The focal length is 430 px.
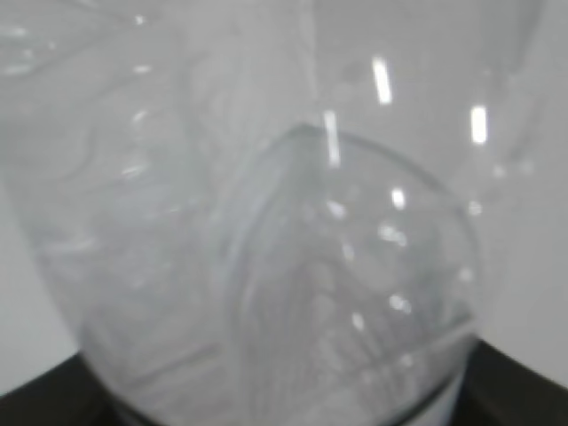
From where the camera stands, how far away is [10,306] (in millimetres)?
350

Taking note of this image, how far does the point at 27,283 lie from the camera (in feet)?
1.206

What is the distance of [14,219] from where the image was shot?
1.156ft

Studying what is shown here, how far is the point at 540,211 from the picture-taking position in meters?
0.281

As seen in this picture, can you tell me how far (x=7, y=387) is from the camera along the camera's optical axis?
332mm

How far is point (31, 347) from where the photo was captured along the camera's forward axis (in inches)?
14.22

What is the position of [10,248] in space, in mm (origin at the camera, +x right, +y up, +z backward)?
(-221, -41, -352)

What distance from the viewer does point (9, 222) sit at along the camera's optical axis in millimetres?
351

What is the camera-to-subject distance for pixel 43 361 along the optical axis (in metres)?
0.365

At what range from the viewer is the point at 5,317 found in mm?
345
